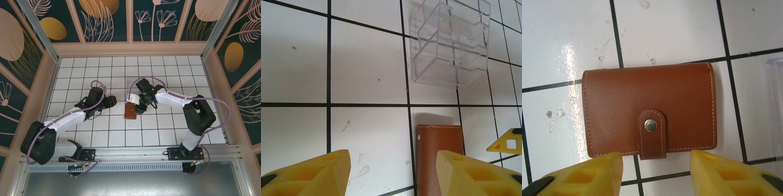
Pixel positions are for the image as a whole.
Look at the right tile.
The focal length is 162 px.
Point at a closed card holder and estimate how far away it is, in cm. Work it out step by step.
Pixel: (644, 98)
Endpoints: (584, 117), (716, 108)
Apparent size = √((716 - 584)² + (117 - 108)²) = 132 px
True size ≈ 10.7 cm
Distance from the camera = focal length · true size / apparent size = 162 · 10.7 / 132 = 13.1 cm
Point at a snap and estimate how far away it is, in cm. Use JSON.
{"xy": [651, 125], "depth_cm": 12.3}
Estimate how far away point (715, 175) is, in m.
0.062
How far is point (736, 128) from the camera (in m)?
0.149
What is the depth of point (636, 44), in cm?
15.1
